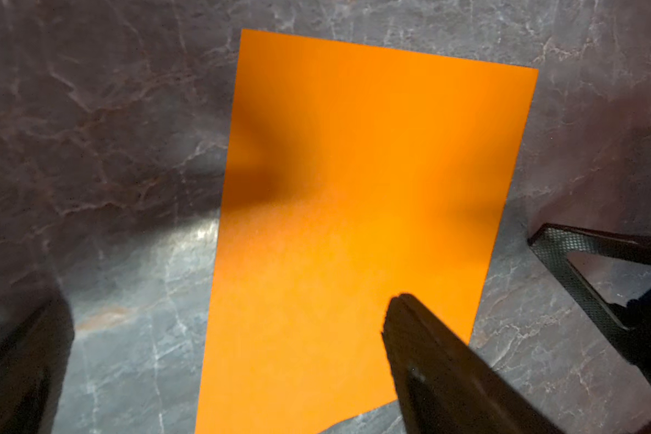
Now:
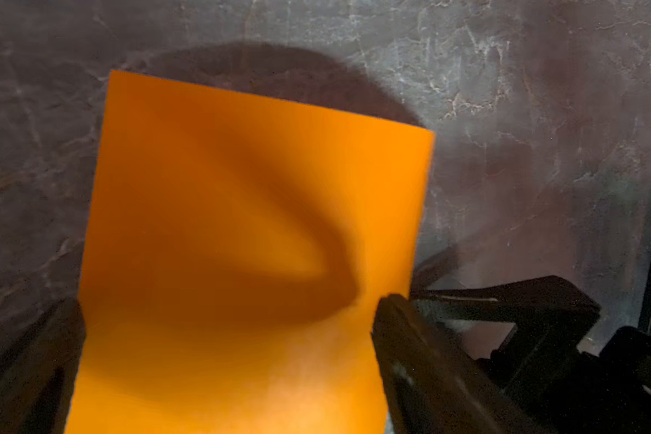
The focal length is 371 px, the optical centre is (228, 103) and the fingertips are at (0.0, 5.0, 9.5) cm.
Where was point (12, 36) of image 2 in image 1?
out of view
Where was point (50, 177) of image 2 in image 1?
[191, 83]
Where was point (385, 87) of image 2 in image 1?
[485, 24]
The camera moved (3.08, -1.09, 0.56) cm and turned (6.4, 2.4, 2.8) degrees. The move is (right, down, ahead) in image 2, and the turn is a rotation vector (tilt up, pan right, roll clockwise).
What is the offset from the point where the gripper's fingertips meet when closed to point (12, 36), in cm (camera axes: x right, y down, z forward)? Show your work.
In image 1: out of view, so can't triangulate
Depth ≈ 8.7 cm
Right of the camera = (x - centre x) × depth / focal length = (12 - 228) × 8.7 / 371 = -5.1 cm
Down from the camera = (y - centre y) × depth / focal length = (36 - 103) × 8.7 / 371 = -1.6 cm
Offset = (right, down, depth) - fingertips = (-5.1, -1.6, 8.7) - (0.0, 5.0, 9.5) = (-5.1, -6.6, -0.8) cm
Between the fingers? no
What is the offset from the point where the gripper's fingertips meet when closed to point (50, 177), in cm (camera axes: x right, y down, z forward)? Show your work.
In image 1: (191, 83)
Lens distortion: small
Without the rotation = (191, 83) rotated by (-6.4, -2.4, -2.8) degrees = (175, 127)
Disparity in x = 175 - 50 = 125 px
Pixels from centre = 175 - 228 = -53 px
Depth = (focal length × move right - pixels from centre × move ahead) / disparity = (371 × 3.08 - (-53) × 0.56) / 125 = (1142.68 - (-29.68)) / 125 = 1172.36 / 125 = 9.4 cm
Right of the camera = (x - centre x) × depth / focal length = (50 - 228) × 9.4 / 371 = -4.5 cm
Down from the camera = (y - centre y) × depth / focal length = (177 - 103) × 9.4 / 371 = 1.9 cm
Offset = (right, down, depth) - fingertips = (-4.5, 1.9, 9.4) - (0.0, 5.0, 9.5) = (-4.5, -3.1, -0.1) cm
Between the fingers? no
